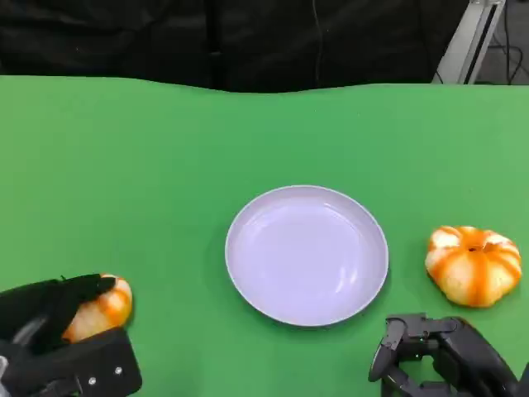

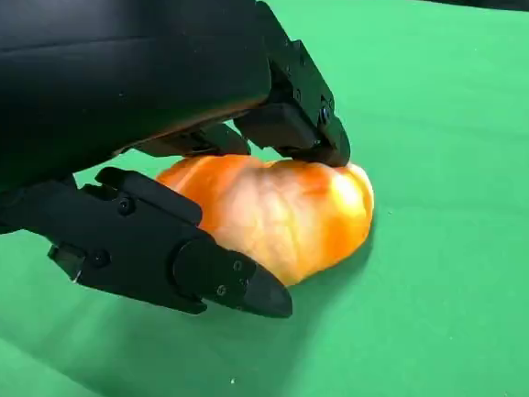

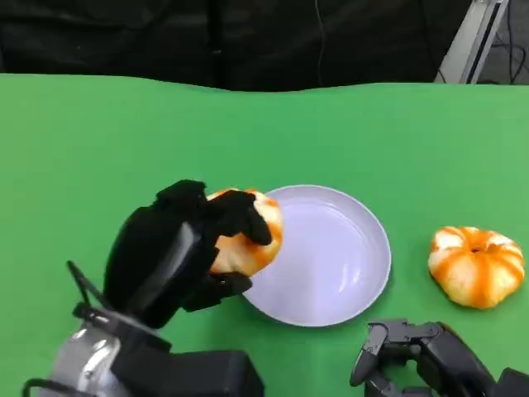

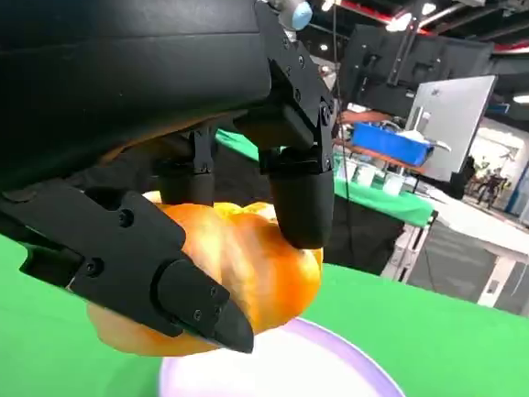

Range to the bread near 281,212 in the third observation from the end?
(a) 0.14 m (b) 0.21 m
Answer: a
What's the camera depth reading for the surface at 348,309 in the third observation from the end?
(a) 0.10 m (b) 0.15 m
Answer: b
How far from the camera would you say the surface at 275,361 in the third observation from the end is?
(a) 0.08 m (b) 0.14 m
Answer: b
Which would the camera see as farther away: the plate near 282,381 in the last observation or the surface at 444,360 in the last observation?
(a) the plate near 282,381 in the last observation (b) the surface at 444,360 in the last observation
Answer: b
